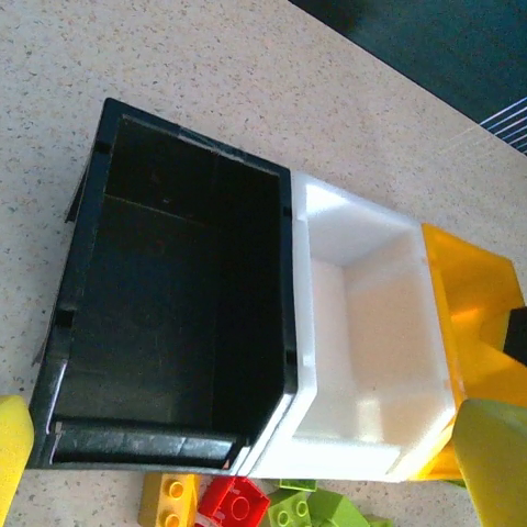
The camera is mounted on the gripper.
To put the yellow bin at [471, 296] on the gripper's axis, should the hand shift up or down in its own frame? Down
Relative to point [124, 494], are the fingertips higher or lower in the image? Higher
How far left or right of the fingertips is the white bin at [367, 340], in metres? 0.100 metres to the right
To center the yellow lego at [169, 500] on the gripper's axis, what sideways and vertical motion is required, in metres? 0.039 metres to the left and 0.153 metres down
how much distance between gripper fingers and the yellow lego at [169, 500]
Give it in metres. 0.179 metres
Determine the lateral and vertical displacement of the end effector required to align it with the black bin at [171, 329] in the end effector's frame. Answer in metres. 0.046 metres to the left and 0.096 metres down
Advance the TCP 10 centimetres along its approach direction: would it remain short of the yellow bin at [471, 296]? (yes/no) Yes
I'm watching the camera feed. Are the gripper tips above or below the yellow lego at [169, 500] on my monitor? Above
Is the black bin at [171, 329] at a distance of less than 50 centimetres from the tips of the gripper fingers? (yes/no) Yes
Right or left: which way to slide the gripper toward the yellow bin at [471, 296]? Right
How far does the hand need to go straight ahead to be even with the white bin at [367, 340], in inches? 8.2 inches
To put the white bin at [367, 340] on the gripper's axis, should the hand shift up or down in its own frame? Down
